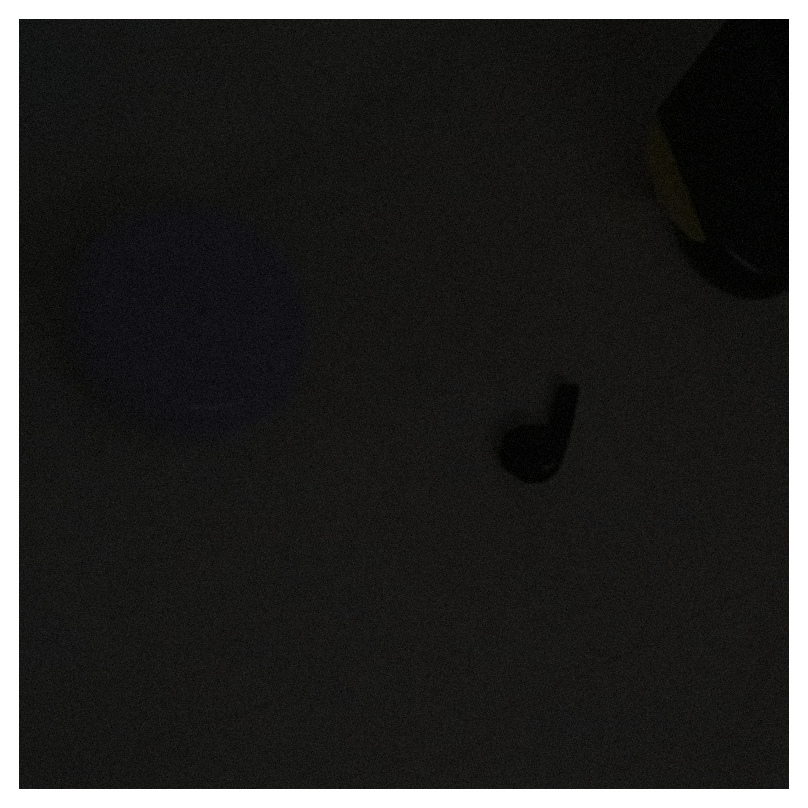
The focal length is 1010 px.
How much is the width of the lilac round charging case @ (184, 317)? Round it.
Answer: Around 2 inches.
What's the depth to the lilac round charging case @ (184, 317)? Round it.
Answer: Around 8 inches.
